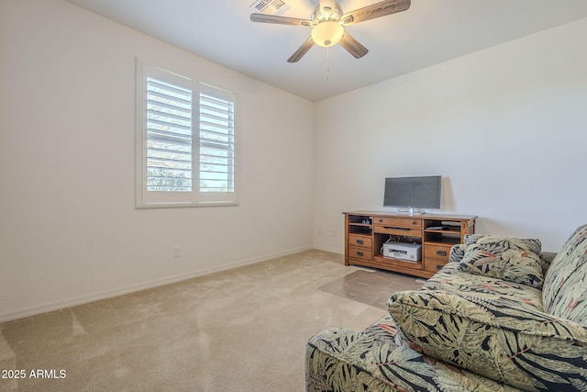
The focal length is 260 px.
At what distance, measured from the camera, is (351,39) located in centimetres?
241

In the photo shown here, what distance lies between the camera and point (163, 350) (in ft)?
5.89

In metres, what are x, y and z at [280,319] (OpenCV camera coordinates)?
(-0.11, 1.05, 2.23)

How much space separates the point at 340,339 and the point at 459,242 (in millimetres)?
2977

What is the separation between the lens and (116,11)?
101 inches

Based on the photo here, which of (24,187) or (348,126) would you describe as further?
(348,126)

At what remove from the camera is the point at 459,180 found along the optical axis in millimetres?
3441

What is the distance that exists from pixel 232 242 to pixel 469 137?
137 inches

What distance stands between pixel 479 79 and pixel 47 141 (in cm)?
475

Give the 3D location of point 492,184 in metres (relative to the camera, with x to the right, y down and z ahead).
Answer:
(2.44, -0.15, 3.20)

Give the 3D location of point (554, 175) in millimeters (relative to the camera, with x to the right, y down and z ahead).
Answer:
(2818, -218, 2818)

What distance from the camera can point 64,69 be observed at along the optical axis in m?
2.45

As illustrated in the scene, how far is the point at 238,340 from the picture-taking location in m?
1.92

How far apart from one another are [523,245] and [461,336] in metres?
1.79

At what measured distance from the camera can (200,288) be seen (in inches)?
116

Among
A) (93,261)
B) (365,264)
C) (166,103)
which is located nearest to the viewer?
(93,261)

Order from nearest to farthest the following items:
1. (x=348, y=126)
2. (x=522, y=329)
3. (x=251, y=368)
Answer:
(x=522, y=329), (x=251, y=368), (x=348, y=126)

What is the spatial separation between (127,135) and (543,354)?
3390 millimetres

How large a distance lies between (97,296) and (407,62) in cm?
457

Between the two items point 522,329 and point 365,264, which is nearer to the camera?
point 522,329

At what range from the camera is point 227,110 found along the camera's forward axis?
371cm

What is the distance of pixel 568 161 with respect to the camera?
275 centimetres

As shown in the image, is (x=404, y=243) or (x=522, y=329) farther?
(x=404, y=243)
